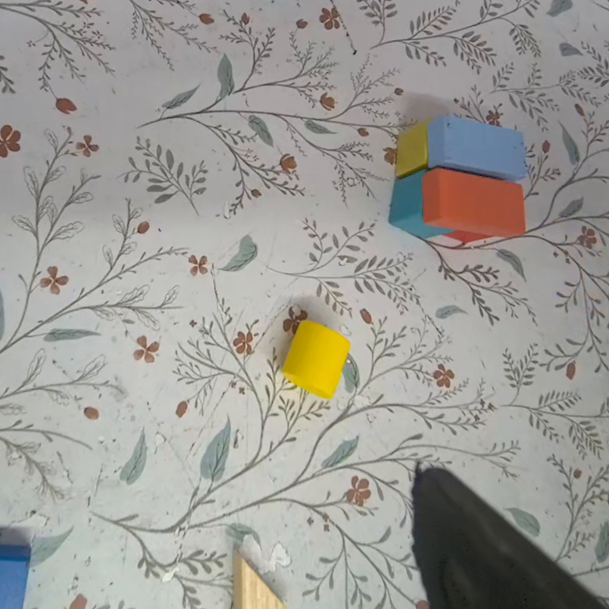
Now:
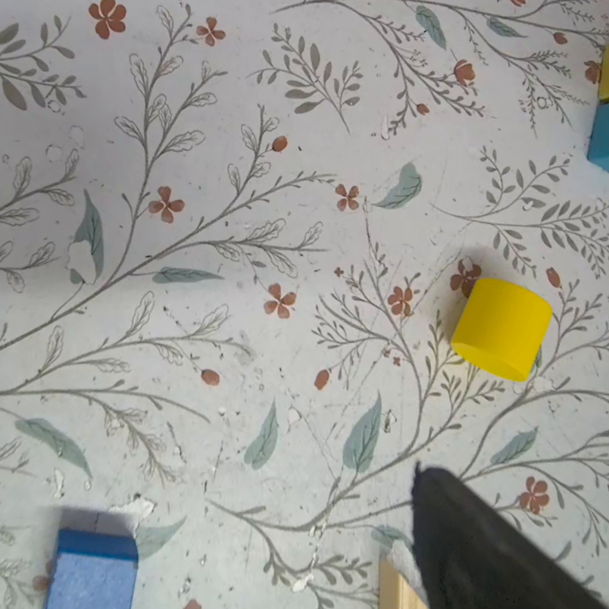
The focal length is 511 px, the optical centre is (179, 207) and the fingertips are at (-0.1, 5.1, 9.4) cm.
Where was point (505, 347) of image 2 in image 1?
[312, 373]
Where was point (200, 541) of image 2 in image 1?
[85, 546]
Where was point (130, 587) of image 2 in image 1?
[23, 582]
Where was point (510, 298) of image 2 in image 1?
[319, 337]
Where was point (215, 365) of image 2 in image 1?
[95, 403]
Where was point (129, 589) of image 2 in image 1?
[22, 584]
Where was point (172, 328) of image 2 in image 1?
[59, 376]
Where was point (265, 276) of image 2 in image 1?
[134, 330]
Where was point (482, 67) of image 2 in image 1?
[302, 158]
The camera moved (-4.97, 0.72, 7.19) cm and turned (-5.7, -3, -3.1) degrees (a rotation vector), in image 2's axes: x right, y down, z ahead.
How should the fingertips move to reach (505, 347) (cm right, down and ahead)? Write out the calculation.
In image 1: (312, 373)
Lens distortion: small
With the camera's turn undone = (312, 373) rotated by (5.7, 3, 3.1) degrees = (329, 328)
Disparity in x = 329 − 505 = -176 px
Pixels from centre = 329 − 179 = 150 px
Depth = (focal length × move right − pixels from centre × move ahead) ÷ disparity = (511 × (-4.97) − 150 × 7.19) ÷ (-176) = (-2539.67 − 1078.5) ÷ (-176) = -3618.17 ÷ (-176) = 20.6 cm
Right of the camera ≈ 13.3 cm
Down from the camera ≈ 5.3 cm
From the fingertips = (right, down, depth) − fingertips = (13.3, 5.3, 20.6) − (-0.1, 5.1, 9.4) = (13.4, 0.2, 11.2) cm
Between the fingers? no
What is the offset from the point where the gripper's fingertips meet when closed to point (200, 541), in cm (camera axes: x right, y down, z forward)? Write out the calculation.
In image 1: (85, 546)
Lens distortion: small
With the camera's turn undone = (85, 546) rotated by (5.7, 3, 3.1) degrees = (101, 470)
Disparity in x = 101 − 200 = -99 px
Pixels from centre = 101 − 179 = -78 px
Depth = (focal length × move right − pixels from centre × move ahead) ÷ disparity = (511 × (-4.97) − (-78) × 7.19) ÷ (-99) = (-2539.67 − (-560.82)) ÷ (-99) = -1978.85 ÷ (-99) = 20.0 cm
Right of the camera ≈ 0.9 cm
Down from the camera ≈ 12.3 cm
From the fingertips = (right, down, depth) − fingertips = (0.9, 12.3, 20.0) − (-0.1, 5.1, 9.4) = (1.0, 7.2, 10.6) cm
Between the fingers? no
